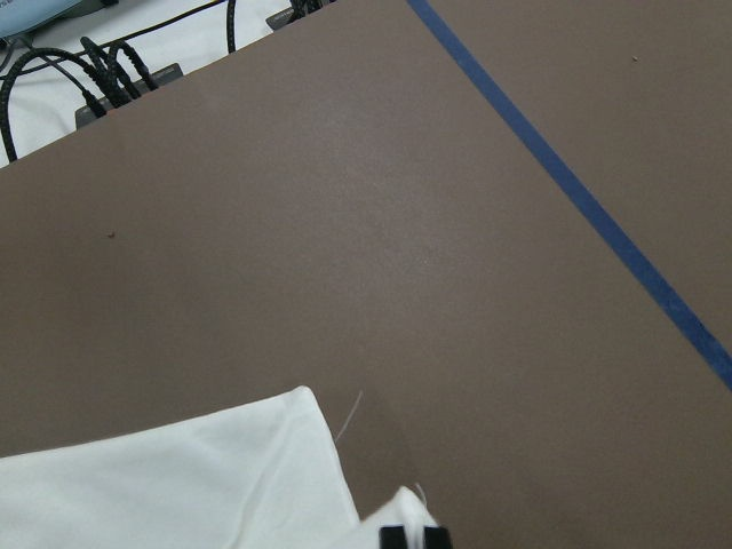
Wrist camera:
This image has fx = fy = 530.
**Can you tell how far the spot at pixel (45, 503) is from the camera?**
approximately 0.228m

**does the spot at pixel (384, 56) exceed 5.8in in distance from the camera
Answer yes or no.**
yes

